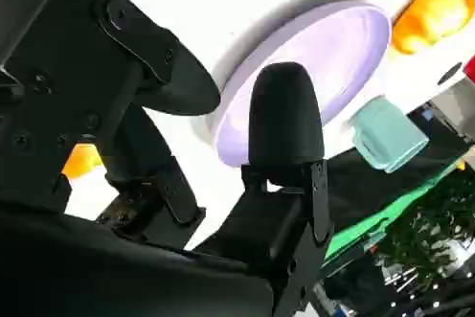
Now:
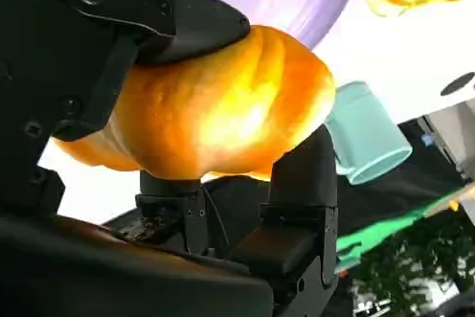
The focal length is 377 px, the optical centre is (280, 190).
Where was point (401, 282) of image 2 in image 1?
[424, 247]
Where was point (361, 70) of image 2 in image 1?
[380, 89]
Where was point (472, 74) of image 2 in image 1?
[460, 63]
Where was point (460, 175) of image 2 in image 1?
[463, 140]
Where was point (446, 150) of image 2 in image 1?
[447, 121]
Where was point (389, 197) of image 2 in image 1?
[405, 173]
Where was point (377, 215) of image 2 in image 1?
[399, 191]
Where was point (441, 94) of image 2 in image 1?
[438, 84]
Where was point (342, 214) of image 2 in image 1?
[369, 196]
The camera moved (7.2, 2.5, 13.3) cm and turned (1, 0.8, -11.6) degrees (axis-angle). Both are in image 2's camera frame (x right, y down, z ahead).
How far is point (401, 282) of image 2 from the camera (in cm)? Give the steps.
In image 1: (424, 247)
Lens distortion: small
With the camera's turn undone = (424, 247) rotated by (-1, -0.8, 11.6) degrees = (404, 281)
Disparity in x = 404 - 401 = 3 px, too small to triangulate
Depth by eye: about 413.4 cm
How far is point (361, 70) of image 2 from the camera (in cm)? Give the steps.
In image 1: (380, 89)
Lens distortion: small
With the camera's turn undone = (380, 89) rotated by (-1, -0.8, 11.6) degrees = (391, 118)
Disparity in y = 118 - 70 = 48 px
Pixels from centre = 118 - 190 = -72 px
Depth = (focal length * move down - pixels from centre * move ahead) / disparity = (377 * 2.5 - (-72) * 13.3) / 48 = (942.5 - (-957.6)) / 48 = 1900.1 / 48 = 39.6 cm
